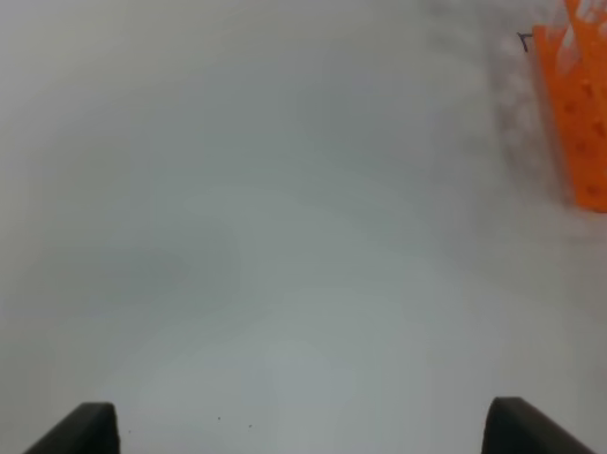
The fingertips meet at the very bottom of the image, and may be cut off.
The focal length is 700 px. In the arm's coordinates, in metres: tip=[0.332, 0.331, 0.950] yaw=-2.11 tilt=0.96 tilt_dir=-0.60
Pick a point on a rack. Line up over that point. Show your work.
Rack: pixel (601, 115)
Going straight down, the gripper lands: below the image
Offset right in the image ≈ 0.201 m
Offset up in the image ≈ 0.260 m
Image right, in the arm's axes = (cos(yaw), sin(yaw)) = (cos(-2.11), sin(-2.11)) = (-0.513, -0.858)
Image up, in the arm's axes = (-sin(yaw), cos(yaw)) = (0.858, -0.513)
Move = offset right * image right + offset up * image up = 0.201 * (-0.513, -0.858) + 0.260 * (0.858, -0.513) = (0.120, -0.306) m
Goal = tip + move = (0.332, 0.331) + (0.120, -0.306) = (0.452, 0.025) m
Distance to move = sqrt(0.120^2 + (-0.306)^2) = 0.329 m
Lined up to begin with (within 0.02 m)? 0.329 >= 0.02, so no
